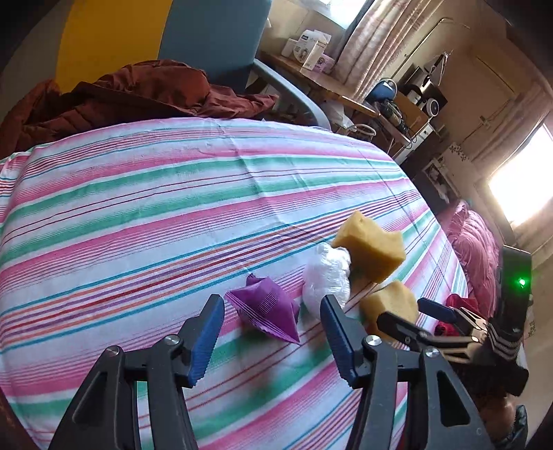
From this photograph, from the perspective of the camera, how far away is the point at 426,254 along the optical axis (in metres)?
0.350

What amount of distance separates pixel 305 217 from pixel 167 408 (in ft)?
0.755

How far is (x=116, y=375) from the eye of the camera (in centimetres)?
5.0

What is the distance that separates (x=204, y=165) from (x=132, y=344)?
19.3 cm

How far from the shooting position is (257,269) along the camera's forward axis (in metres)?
0.187

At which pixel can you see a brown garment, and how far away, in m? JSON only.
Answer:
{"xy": [138, 93], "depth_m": 0.244}

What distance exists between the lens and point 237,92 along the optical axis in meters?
0.703

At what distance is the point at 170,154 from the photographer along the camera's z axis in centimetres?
21.0

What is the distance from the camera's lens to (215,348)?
13.8 centimetres

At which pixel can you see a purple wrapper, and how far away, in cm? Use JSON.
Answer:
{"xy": [266, 308], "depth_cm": 13.0}

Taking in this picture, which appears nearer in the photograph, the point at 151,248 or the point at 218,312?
the point at 218,312

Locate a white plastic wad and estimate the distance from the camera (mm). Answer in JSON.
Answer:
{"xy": [326, 273], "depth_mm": 175}

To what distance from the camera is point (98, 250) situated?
0.130 m

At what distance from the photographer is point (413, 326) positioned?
5.15 inches

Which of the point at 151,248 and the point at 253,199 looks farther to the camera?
the point at 253,199

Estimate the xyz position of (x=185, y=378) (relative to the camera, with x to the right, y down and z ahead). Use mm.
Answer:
(-31, 49, 61)

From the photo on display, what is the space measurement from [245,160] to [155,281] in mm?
181

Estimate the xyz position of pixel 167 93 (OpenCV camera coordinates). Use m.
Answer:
(-0.184, -0.261, 0.274)

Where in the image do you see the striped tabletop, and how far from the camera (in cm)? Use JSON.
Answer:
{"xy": [145, 194], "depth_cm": 17.4}

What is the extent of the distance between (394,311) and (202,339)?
183 mm

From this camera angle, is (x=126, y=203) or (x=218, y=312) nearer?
(x=218, y=312)
